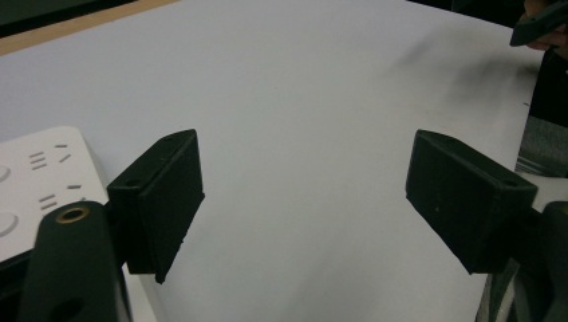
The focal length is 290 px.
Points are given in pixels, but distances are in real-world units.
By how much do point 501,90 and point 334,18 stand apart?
0.259 metres

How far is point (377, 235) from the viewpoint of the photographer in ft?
0.655

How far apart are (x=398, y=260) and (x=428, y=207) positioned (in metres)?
0.108

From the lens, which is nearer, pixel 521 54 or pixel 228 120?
pixel 228 120

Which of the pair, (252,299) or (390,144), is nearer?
(252,299)

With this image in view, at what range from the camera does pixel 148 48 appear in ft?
1.204

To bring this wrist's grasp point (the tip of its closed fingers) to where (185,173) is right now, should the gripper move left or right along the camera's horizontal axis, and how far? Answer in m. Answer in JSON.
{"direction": "left", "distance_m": 0.041}

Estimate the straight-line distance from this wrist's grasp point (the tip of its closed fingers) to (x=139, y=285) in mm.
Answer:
93

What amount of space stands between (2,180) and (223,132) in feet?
0.496

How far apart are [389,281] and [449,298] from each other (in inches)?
1.39

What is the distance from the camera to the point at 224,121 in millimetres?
276

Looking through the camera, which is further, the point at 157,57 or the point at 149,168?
the point at 157,57

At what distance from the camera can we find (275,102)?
11.79 inches

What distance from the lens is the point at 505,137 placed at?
276mm

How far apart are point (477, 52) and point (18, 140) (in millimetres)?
511

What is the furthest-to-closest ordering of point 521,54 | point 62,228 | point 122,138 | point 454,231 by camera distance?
1. point 521,54
2. point 122,138
3. point 454,231
4. point 62,228

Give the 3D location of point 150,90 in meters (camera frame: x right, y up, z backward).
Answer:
(-0.140, 0.074, -0.305)

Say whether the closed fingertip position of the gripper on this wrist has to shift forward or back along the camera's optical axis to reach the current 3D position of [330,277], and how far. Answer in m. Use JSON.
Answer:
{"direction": "forward", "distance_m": 0.067}

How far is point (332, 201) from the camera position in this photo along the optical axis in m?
0.217

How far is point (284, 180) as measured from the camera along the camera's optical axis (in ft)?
0.754

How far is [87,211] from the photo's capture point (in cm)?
6.9

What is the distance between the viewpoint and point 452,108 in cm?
30.6

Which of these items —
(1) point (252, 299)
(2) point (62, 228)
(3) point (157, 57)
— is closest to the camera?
(2) point (62, 228)

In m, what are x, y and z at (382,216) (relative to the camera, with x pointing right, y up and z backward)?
(0.071, -0.040, -0.210)

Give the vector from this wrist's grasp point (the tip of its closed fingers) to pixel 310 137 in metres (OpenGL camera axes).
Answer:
(0.014, 0.024, -0.154)

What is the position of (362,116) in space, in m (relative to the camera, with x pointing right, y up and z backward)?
(0.078, 0.045, -0.290)

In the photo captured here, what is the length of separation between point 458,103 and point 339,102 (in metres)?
0.130
